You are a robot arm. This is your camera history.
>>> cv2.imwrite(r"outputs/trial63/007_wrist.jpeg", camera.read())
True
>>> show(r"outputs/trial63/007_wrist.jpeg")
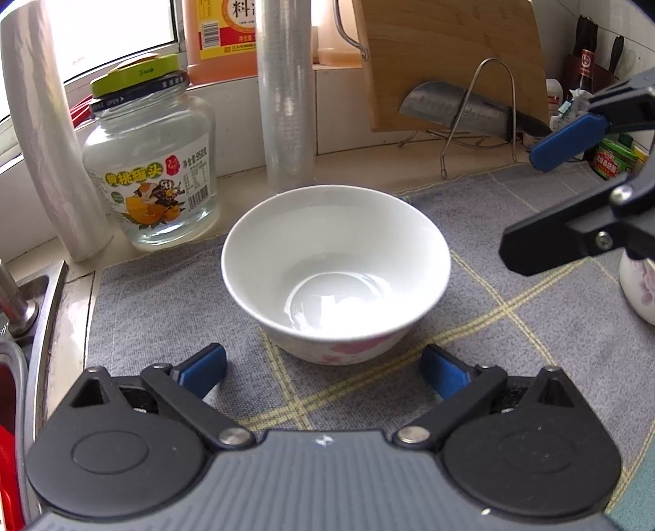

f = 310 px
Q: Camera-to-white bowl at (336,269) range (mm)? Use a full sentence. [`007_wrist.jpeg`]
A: Seen from the camera, the white bowl at (336,269) lies at a depth of 193mm.
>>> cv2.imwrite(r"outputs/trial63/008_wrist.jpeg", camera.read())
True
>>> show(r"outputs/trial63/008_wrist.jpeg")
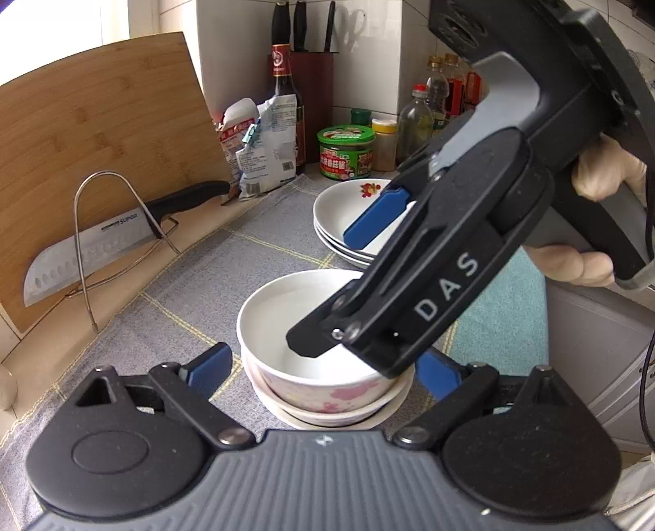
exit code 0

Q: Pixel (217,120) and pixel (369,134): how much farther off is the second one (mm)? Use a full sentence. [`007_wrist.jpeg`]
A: The extra depth of pixel (369,134) over pixel (217,120) is 88mm.
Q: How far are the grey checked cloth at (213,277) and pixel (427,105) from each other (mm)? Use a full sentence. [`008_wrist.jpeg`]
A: The vector from the grey checked cloth at (213,277) to pixel (427,105) has a length of 481mm.
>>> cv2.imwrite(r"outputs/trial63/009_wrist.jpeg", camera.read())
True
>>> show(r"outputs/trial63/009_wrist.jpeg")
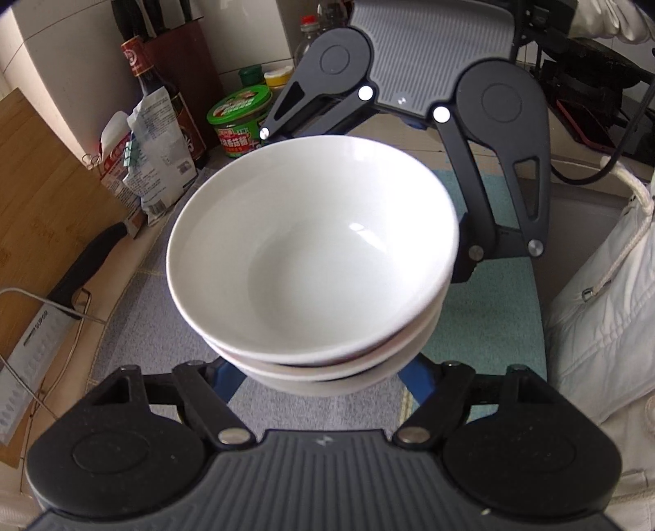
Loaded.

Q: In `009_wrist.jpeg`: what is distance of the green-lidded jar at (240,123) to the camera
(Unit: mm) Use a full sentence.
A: The depth of the green-lidded jar at (240,123) is 373mm.
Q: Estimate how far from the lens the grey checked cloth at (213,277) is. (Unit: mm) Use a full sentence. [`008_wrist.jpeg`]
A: The scene depth at the grey checked cloth at (213,277) is 331mm.
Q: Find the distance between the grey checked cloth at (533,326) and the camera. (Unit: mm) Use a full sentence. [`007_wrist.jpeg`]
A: Seen from the camera, the grey checked cloth at (533,326) lies at a depth of 166mm.
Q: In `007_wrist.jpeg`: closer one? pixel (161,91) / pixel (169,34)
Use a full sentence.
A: Looking at pixel (161,91) and pixel (169,34), the camera sits closer to pixel (161,91).
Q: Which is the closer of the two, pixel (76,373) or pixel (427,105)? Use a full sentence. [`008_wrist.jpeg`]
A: Of pixel (76,373) and pixel (427,105), the shallower in depth is pixel (76,373).
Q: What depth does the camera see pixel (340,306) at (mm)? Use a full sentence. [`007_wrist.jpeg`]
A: Looking through the camera, pixel (340,306) is about 175mm away.
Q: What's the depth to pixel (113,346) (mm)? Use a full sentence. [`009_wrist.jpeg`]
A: The camera is separated from pixel (113,346) by 271mm.
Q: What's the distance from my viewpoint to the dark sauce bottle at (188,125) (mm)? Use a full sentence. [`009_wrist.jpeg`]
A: From where the picture was taken, the dark sauce bottle at (188,125) is about 381mm away.
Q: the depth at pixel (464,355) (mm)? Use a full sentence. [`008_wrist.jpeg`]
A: The distance between the lens and pixel (464,355) is 254mm.
